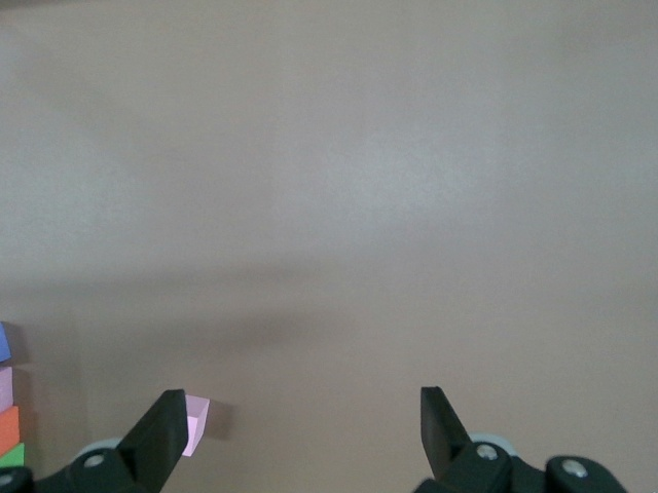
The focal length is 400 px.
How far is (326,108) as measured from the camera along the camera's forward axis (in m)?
0.580

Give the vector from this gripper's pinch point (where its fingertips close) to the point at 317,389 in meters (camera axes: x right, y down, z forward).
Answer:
(-0.012, 0.163, 0.460)

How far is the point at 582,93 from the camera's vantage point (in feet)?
1.883

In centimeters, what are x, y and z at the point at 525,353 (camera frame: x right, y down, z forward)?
(30.2, 16.5, 61.5)

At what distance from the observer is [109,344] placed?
61.7 centimetres

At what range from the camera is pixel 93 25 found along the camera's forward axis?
570 mm

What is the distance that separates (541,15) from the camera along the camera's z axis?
1.846 feet

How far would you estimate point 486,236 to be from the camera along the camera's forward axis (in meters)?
0.597

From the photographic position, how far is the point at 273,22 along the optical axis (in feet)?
1.862

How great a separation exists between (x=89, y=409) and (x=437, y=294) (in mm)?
577

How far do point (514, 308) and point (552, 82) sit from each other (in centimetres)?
33.8

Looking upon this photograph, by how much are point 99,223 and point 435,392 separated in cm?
60.8

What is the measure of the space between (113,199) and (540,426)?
2.466ft

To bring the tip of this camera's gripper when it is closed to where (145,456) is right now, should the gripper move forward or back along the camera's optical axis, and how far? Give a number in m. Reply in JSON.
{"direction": "back", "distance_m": 0.048}

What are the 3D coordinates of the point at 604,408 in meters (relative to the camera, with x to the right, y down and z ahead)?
(0.430, 0.254, 0.623)

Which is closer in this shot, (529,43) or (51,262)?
(529,43)

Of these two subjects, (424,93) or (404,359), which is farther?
(404,359)

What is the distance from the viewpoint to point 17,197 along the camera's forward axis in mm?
595

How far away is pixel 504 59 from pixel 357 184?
0.911 ft

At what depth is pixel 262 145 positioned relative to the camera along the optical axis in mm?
586

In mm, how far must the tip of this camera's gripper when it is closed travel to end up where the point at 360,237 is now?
445

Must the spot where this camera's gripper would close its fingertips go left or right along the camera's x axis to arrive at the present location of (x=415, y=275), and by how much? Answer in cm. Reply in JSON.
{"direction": "right", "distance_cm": 13.9}

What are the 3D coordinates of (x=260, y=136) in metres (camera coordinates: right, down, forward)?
(-0.104, -0.165, 0.585)

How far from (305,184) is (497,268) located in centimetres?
31.5
